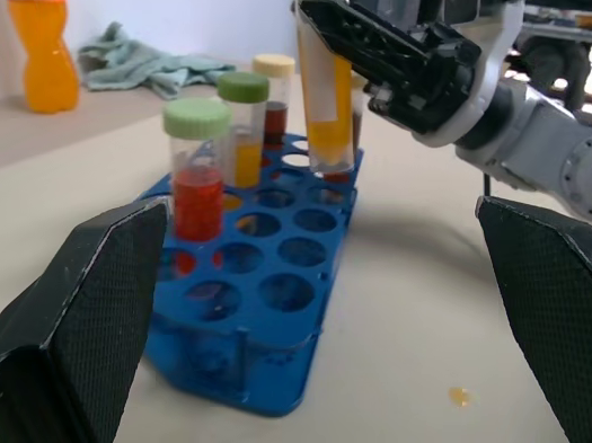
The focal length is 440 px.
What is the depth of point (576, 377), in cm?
6.9
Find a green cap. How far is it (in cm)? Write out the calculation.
Pixel: (195, 118)
Edges: (164, 118), (229, 118)
Apparent span = 229 - 164 = 65 px
Real span ≈ 3.3 cm
Depth = focal length × real span / apparent span = 440 × 3.3 / 65 = 22.3 cm
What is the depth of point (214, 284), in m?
0.221
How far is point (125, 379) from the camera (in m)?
0.076
